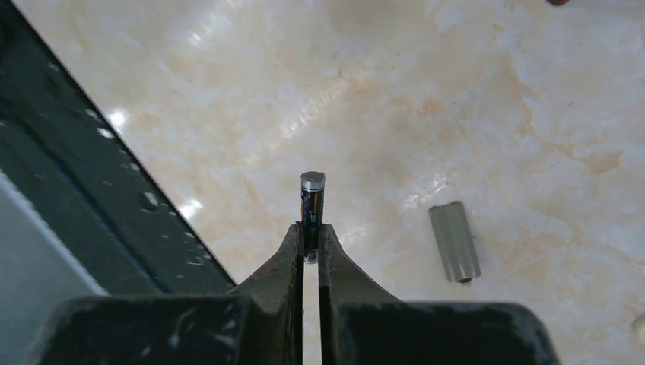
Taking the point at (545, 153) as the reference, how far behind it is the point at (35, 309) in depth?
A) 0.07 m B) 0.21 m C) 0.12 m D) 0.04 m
C
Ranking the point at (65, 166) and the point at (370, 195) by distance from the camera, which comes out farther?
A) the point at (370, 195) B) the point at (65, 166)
B
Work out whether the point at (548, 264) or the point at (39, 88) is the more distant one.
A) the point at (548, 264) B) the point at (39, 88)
B
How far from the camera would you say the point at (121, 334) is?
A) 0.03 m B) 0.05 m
A
